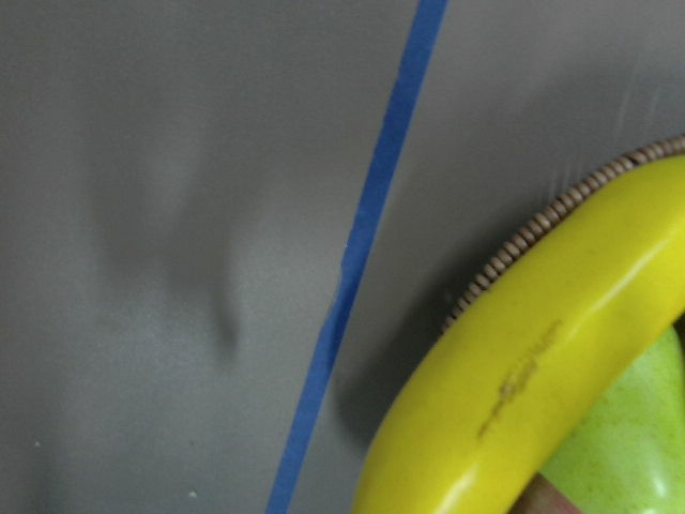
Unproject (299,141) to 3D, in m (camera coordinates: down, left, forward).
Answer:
(-0.039, 0.015, 0.170)

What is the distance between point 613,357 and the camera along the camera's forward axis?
0.436ft

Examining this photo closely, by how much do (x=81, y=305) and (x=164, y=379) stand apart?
41 mm

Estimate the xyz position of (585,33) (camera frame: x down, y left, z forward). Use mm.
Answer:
(-83, -91, 183)

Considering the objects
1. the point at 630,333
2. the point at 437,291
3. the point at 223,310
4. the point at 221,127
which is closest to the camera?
the point at 630,333

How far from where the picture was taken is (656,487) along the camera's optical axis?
137 mm

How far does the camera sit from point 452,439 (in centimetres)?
13.0

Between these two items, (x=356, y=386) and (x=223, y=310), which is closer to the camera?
(x=223, y=310)

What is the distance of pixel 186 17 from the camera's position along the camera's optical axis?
5.87 inches

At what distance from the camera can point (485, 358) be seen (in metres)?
0.13

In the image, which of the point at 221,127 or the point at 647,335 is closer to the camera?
the point at 647,335

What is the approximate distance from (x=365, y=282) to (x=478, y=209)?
5.4 cm

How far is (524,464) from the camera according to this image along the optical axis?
132 millimetres

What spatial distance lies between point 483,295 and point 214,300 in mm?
96

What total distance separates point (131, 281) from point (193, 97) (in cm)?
6.6

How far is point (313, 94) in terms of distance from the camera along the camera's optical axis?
0.17m

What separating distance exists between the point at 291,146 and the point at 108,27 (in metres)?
0.06

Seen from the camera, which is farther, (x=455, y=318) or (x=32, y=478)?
(x=32, y=478)

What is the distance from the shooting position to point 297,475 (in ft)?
0.72

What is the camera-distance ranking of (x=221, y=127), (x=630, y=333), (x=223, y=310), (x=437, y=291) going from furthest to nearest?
(x=437, y=291), (x=223, y=310), (x=221, y=127), (x=630, y=333)

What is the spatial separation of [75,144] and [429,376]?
12.9cm

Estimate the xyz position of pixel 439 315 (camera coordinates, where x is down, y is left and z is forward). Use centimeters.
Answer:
(2.6, -4.1, 21.0)

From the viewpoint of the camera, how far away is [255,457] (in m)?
0.21
